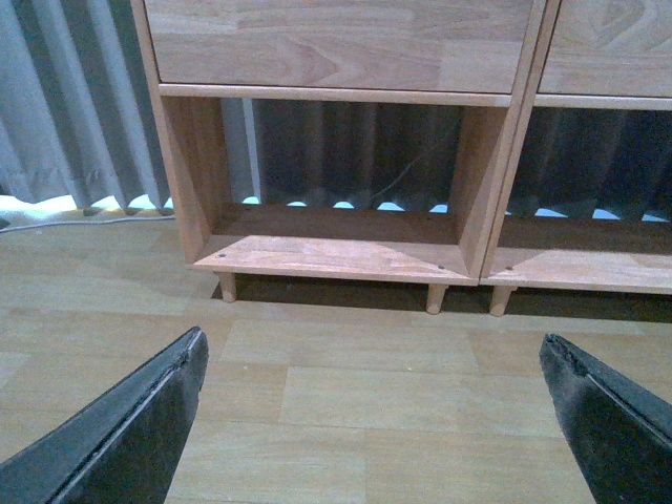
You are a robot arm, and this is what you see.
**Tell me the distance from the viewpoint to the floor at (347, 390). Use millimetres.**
740 mm.

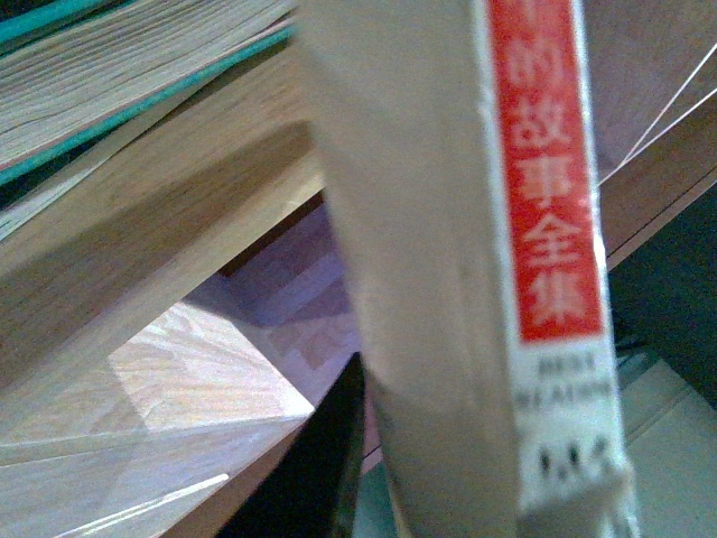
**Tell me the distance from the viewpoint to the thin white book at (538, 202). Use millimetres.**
69 mm.

